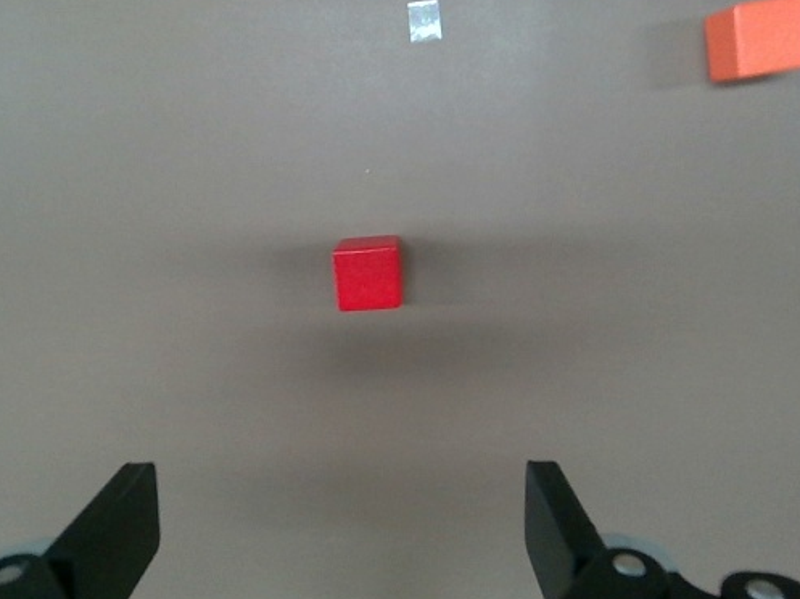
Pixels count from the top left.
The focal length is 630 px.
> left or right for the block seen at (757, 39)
Right.
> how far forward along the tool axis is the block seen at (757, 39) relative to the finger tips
28.2 cm.
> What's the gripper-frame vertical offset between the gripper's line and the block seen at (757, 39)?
Up by 17.8 cm.
